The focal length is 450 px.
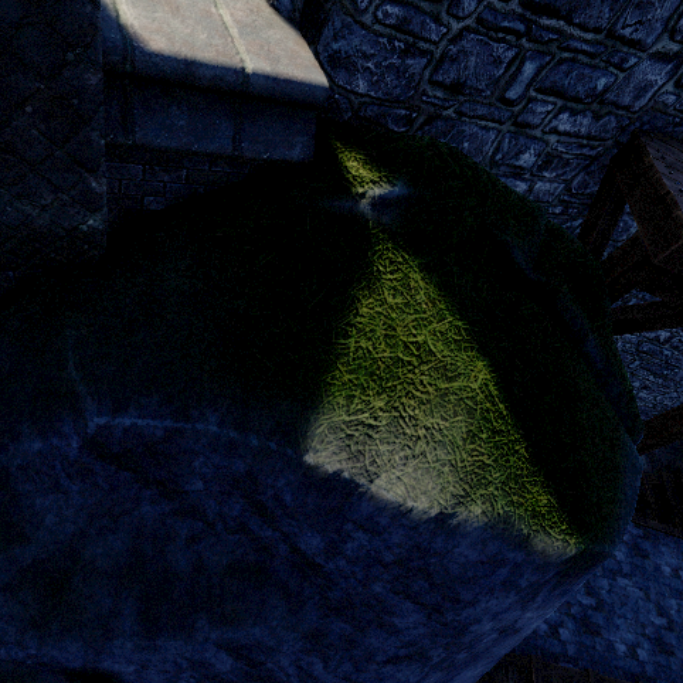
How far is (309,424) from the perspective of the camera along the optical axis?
3.11m

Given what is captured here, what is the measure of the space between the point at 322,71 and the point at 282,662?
15.8 ft

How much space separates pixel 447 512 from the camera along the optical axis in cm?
314

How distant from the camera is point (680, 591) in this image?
8.31 metres

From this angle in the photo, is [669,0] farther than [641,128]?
No

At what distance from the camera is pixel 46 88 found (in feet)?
5.94

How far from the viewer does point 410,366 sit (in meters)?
3.18

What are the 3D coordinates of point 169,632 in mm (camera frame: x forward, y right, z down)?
(3891, -1542, 2608)

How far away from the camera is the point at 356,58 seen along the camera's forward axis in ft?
10.1

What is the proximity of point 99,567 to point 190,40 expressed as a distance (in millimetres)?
3943

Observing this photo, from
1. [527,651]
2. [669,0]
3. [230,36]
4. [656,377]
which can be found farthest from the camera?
[656,377]

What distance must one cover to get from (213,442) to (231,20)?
2731mm

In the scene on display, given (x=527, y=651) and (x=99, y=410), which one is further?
(x=527, y=651)

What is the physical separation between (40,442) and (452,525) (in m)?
3.03

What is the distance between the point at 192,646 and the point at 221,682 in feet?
2.04

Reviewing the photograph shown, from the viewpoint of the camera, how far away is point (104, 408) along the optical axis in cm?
302

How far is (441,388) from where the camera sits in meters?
3.18

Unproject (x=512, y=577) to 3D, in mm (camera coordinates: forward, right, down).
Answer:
(3450, 1293, 1804)

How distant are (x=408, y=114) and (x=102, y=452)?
343 centimetres

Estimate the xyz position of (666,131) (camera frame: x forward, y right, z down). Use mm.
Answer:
(4973, 3378, -2180)

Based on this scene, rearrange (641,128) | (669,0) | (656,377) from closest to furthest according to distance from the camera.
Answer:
(669,0)
(641,128)
(656,377)

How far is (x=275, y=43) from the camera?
9.57 ft
